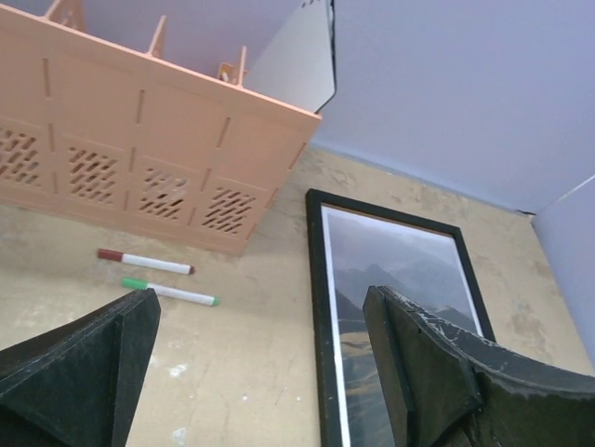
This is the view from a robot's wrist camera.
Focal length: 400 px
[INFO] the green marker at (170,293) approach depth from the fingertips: 200 mm
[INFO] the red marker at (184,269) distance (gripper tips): 405 mm
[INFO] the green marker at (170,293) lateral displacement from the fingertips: Left 138 mm
